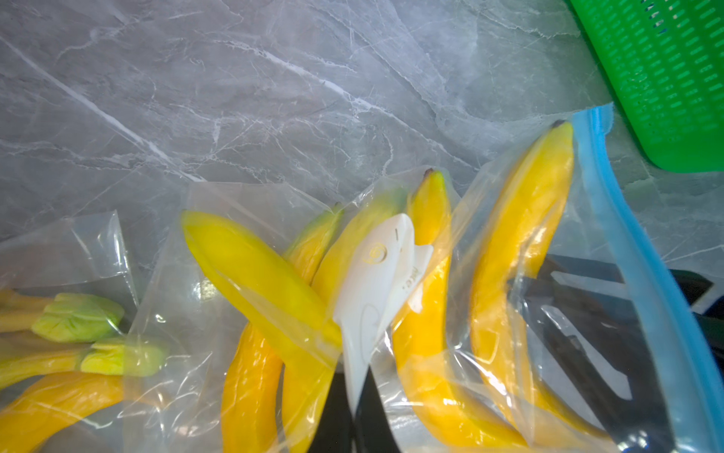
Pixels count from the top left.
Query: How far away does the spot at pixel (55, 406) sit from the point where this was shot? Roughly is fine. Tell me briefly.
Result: Maybe 14 cm.
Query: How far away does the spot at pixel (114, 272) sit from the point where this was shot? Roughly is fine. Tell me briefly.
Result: Maybe 18 cm.
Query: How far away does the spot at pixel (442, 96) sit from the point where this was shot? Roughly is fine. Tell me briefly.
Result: Maybe 24 cm.
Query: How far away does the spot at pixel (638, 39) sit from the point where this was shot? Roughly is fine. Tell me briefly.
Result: Maybe 22 cm.
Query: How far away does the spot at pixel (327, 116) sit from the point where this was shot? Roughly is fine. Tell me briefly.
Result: Maybe 22 cm.
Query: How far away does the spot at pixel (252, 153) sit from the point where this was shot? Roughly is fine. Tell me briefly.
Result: Maybe 21 cm.
